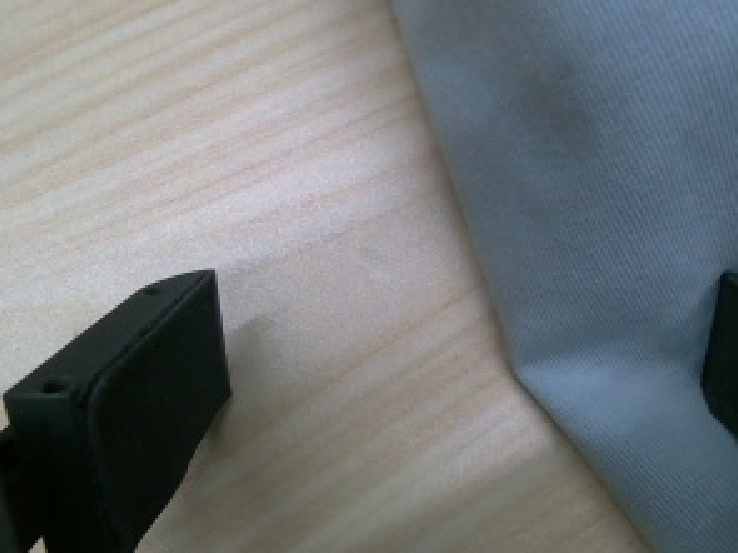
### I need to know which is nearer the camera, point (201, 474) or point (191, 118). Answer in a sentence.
For point (201, 474) versus point (191, 118), closer to the camera is point (201, 474).

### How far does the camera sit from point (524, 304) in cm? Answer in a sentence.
The distance from the camera to point (524, 304) is 9.7 centimetres.

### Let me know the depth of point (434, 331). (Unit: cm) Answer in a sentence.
The distance from the camera to point (434, 331) is 10.2 centimetres.

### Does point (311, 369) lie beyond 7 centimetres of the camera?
yes

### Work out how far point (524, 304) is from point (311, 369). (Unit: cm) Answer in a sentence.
A straight line from point (524, 304) to point (311, 369) would be 4.1 centimetres long.

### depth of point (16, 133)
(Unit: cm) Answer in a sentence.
The picture puts point (16, 133) at a depth of 12.1 centimetres.

